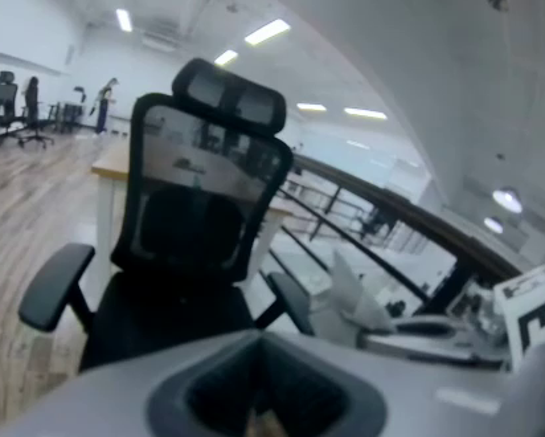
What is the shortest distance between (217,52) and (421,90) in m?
4.974

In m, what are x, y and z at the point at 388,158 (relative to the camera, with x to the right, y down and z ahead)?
(3.021, -1.599, 4.786)

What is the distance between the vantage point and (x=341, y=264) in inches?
7.35

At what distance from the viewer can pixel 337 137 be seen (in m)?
5.735

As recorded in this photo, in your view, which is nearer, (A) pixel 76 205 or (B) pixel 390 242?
(A) pixel 76 205

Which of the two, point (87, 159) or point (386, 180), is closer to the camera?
point (87, 159)

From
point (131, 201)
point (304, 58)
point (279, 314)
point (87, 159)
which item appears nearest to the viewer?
point (131, 201)

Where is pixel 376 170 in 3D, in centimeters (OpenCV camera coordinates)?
(276.0, -130.7, 498.4)

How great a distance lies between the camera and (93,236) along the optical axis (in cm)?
112.9

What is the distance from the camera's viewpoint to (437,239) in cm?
52.5

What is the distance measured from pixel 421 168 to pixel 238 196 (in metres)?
5.423

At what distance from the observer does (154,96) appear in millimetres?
468

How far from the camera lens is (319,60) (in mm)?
3524

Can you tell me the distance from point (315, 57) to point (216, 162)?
4.390 m

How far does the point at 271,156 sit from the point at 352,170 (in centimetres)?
537.0

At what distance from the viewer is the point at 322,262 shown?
885 millimetres

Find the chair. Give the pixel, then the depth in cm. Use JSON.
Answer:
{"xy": [189, 250], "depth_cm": 60.4}

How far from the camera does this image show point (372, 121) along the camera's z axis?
190.46 inches
